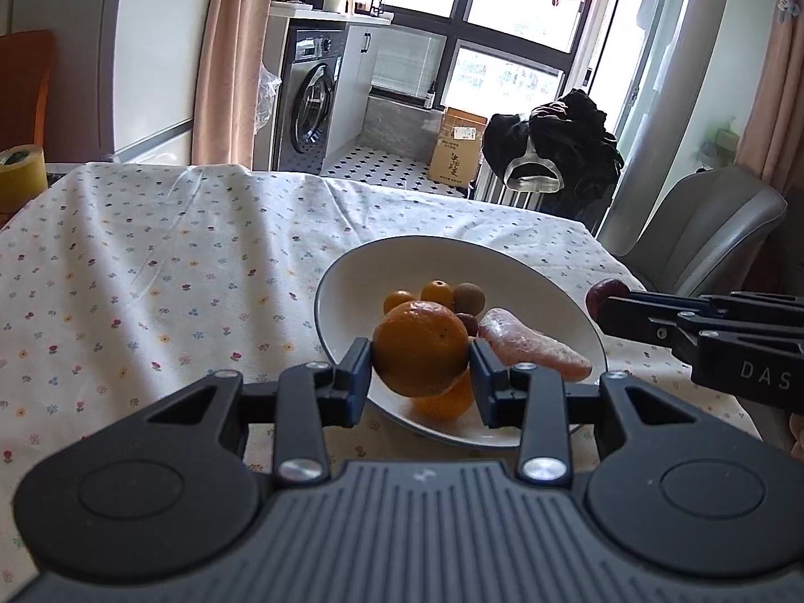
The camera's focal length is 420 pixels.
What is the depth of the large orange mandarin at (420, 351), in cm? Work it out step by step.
True size ≈ 3.6 cm
Edge pixels: (420, 300), (420, 396)
Apparent size = 396 - 300 = 96 px
Depth = focal length · true size / apparent size = 420 · 3.6 / 96 = 15.8 cm
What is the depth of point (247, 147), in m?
1.245
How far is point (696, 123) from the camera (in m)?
1.073
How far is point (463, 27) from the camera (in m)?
2.458
